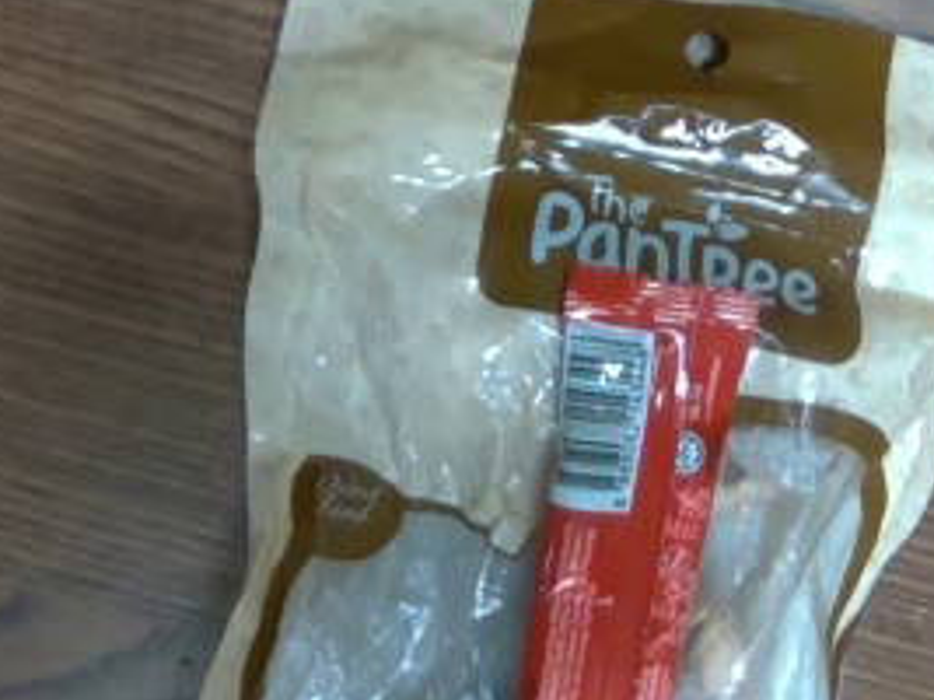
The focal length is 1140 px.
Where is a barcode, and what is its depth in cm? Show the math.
Pixel: (606, 351)
Edges: (592, 508), (611, 330)
Apparent span = sqrt((611 - 592)**2 + (508 - 330)**2) = 179 px
Real span ~ 3.1 cm
Depth = focal length * real span / apparent span = 1140 * 3.1 / 179 = 19.7 cm
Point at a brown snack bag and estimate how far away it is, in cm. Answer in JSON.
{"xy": [529, 120], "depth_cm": 20.2}
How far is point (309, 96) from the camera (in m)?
0.208
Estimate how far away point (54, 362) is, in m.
0.231
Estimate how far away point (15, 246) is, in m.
0.226
